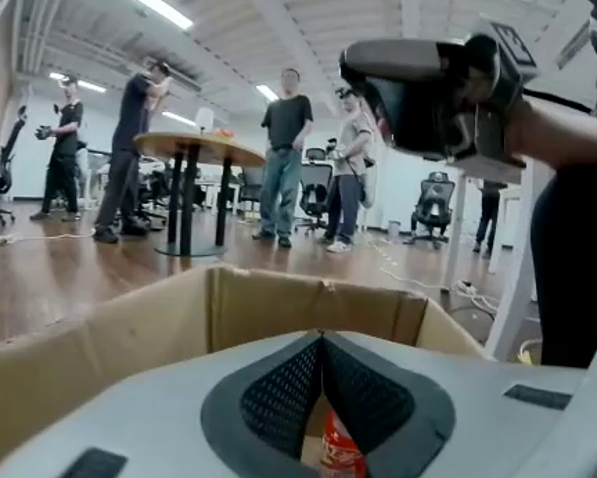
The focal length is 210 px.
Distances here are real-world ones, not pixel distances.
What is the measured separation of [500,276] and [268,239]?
87.99 inches

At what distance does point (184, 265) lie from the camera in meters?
1.158

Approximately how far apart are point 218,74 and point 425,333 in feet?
15.071

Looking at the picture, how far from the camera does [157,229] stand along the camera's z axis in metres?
2.017

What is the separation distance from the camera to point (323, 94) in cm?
352.5

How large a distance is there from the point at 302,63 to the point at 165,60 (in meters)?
2.591

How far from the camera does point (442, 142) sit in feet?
0.470

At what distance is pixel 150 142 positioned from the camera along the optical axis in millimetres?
1113

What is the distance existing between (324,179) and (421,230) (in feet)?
6.337

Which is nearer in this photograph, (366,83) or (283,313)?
(366,83)

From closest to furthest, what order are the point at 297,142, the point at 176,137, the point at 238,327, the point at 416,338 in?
1. the point at 416,338
2. the point at 238,327
3. the point at 176,137
4. the point at 297,142

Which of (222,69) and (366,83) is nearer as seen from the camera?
(366,83)

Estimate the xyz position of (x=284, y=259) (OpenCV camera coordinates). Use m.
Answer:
(-0.101, 0.151, 1.527)

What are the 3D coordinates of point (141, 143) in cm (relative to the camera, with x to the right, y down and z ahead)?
(-102.9, -58.9, 113.5)

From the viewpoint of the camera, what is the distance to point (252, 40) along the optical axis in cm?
244.0

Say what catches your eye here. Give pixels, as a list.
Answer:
- round table (201,153)
- red-labelled bottle (340,457)
- box wall (89,353)

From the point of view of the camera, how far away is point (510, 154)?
0.104 metres

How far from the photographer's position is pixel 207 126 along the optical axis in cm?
149.5
